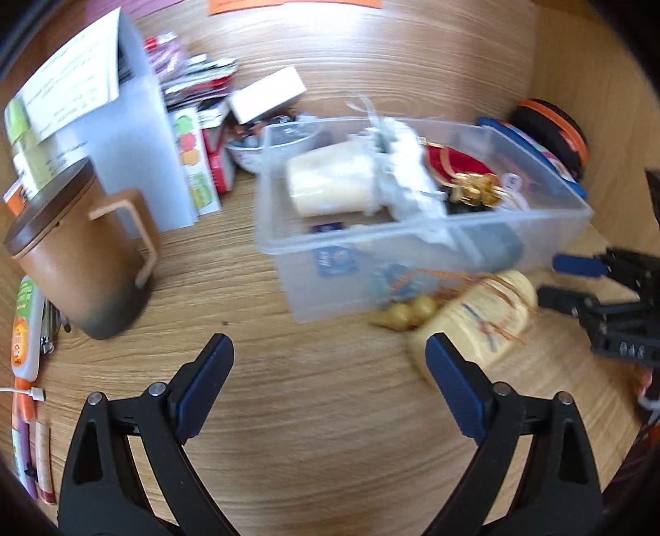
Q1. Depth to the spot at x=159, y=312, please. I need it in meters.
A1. 0.157 m

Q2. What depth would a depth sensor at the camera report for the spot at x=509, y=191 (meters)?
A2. 0.177 m

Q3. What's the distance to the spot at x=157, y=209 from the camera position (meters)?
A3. 0.202 m

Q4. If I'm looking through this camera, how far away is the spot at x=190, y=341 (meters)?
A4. 0.144 m

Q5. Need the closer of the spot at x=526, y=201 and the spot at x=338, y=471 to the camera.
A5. The spot at x=338, y=471

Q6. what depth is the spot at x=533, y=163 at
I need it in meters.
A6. 0.175 m

